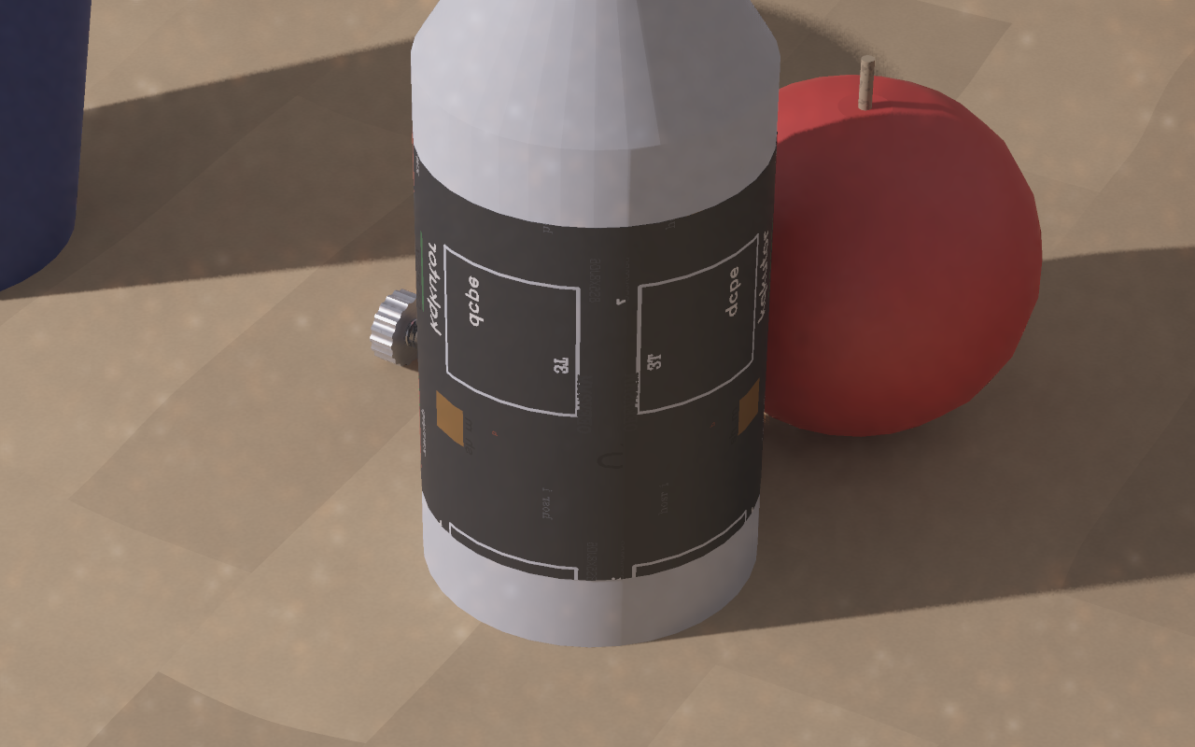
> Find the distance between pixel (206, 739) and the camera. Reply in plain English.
Seen from the camera, pixel (206, 739) lies at a depth of 56.5cm.
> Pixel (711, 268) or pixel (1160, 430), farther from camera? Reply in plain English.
As for pixel (711, 268) and pixel (1160, 430), the farther away is pixel (1160, 430).
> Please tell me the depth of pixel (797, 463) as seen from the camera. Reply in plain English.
Seen from the camera, pixel (797, 463) lies at a depth of 63.1cm.
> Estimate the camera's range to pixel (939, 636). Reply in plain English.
The picture puts pixel (939, 636) at a depth of 59.0cm.
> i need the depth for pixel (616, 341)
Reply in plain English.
Pixel (616, 341) is at a depth of 54.9cm.
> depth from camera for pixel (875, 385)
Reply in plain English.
The distance from the camera to pixel (875, 385) comes out to 60.6cm.
